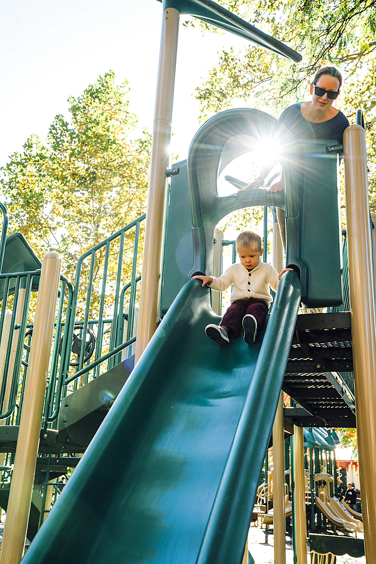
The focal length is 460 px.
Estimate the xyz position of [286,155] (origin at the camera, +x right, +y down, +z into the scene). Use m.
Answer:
(0.78, -1.00, 3.62)

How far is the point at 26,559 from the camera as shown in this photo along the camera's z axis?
1.83 metres

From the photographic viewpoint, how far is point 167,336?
3137 millimetres

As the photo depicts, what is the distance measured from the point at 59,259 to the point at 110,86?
15.6 m

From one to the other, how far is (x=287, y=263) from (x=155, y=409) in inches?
57.8

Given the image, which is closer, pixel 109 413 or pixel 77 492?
pixel 77 492

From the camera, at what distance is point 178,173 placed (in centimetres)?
441

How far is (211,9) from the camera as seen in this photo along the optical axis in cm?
509

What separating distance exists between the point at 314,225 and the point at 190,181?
3.86ft

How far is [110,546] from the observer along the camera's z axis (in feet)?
6.68

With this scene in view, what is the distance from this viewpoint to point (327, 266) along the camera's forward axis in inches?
131

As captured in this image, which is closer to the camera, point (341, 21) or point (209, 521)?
point (209, 521)

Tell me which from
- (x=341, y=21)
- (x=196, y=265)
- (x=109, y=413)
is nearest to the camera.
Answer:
(x=109, y=413)

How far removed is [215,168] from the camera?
4117 mm

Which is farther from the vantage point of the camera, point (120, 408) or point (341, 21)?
point (341, 21)

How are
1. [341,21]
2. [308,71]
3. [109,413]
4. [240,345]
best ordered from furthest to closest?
1. [308,71]
2. [341,21]
3. [240,345]
4. [109,413]

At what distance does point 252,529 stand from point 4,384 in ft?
35.1

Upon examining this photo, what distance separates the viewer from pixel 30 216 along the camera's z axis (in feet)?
51.1

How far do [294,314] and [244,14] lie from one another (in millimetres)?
10711

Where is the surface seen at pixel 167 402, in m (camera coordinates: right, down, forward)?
(-0.12, 0.73, 2.78)

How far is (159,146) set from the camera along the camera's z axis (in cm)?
449

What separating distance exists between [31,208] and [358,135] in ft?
45.7

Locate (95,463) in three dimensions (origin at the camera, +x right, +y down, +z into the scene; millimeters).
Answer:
(-446, 876, 2213)
